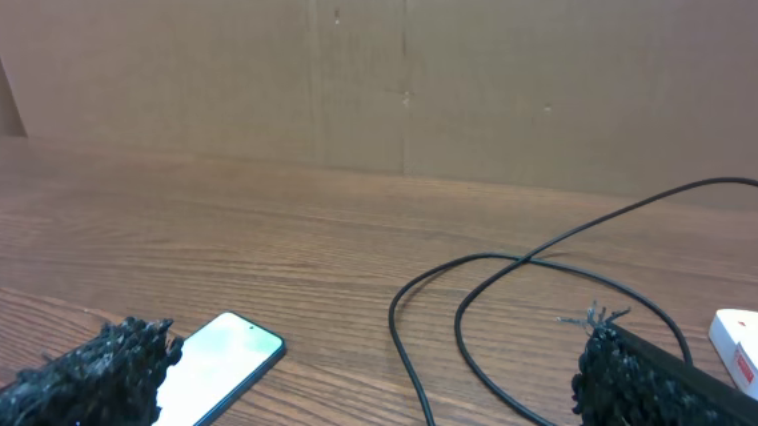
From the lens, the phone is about 13.3 inches away.
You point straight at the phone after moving 4.5 inches left and 7.4 inches down.
